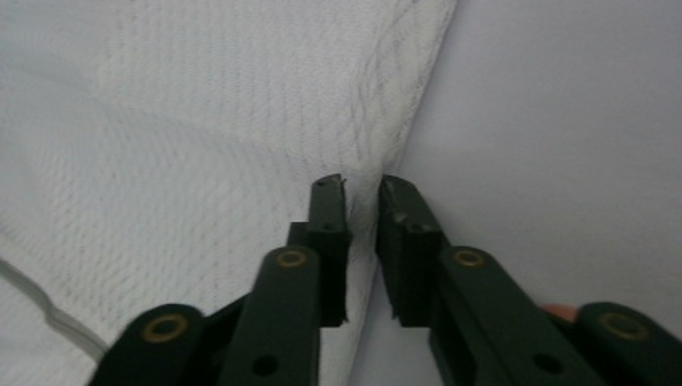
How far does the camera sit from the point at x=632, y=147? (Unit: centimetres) Approx. 8.3 cm.
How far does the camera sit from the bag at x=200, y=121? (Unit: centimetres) Approx. 14.7 cm.
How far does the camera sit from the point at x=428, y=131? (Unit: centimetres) Approx. 10.5 cm.
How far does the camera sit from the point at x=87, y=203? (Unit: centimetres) Approx. 18.3 cm.
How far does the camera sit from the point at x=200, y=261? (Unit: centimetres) Approx. 14.3 cm.
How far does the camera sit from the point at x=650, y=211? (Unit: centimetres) Approx. 8.1 cm.
